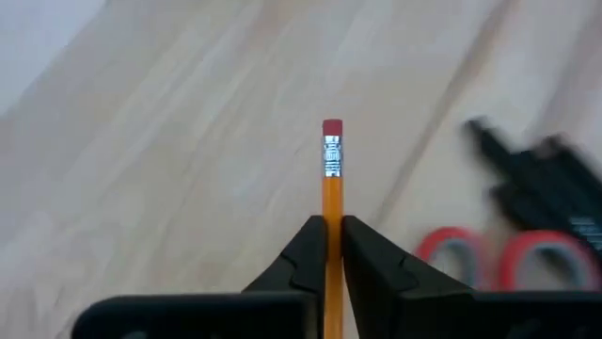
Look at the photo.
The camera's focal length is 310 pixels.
- So how far away from us is the orange pencil at (331, 192) in this picture (centimeters)?
= 10.1
- The spot at (477, 168) — depth (centimeters)?
= 15.2
- I'm wondering how far the spot at (576, 63) is from the orange pencil at (331, 192). [centimeters]
= 17.0
- The spot at (273, 175) from the spot at (112, 22), distance (centimeters)?
= 12.7
- How far away does the spot at (576, 63) sit from the point where this was shot (centimeters)?
= 16.7
- Work out how far the spot at (230, 161) is from the camera's viewpoint. [centimeters]
= 15.1
